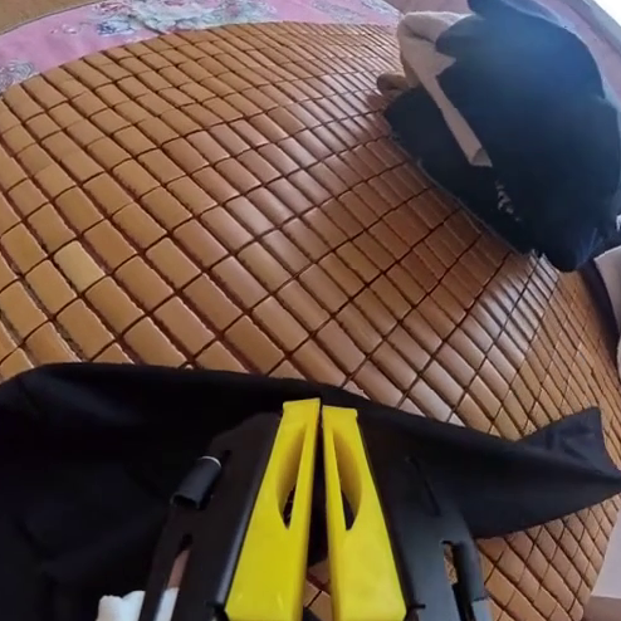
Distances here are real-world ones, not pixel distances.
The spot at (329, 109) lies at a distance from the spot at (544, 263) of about 37.7 centimetres.
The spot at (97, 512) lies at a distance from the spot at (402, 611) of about 18.8 centimetres.
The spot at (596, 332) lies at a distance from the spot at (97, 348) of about 66.7 centimetres.
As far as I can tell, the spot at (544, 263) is 48.2 centimetres from the camera.
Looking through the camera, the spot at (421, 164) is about 41.2 centimetres away.
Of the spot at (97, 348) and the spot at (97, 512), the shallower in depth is the spot at (97, 512).
